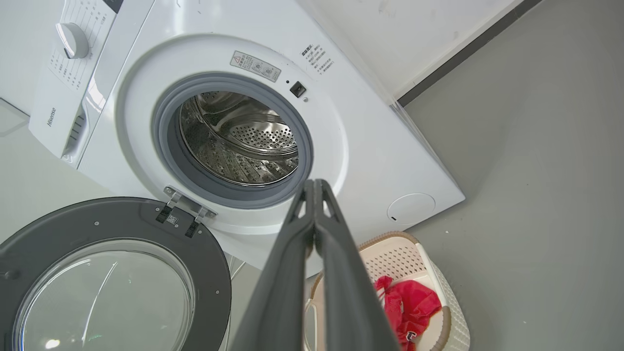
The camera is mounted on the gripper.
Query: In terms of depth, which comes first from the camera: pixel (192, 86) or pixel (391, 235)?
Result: pixel (192, 86)
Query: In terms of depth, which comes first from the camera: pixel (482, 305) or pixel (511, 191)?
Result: pixel (482, 305)
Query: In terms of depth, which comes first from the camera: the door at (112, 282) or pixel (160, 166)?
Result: door at (112, 282)
